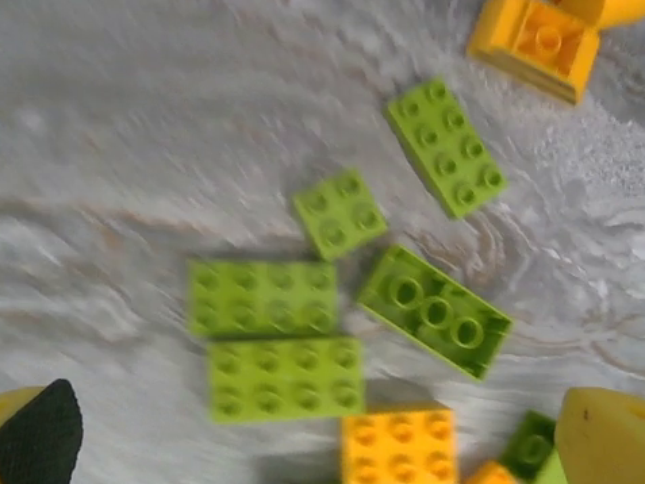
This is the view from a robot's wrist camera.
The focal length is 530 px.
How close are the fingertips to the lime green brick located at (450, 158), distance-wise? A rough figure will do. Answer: about 18 cm
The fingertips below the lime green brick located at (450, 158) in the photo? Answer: yes
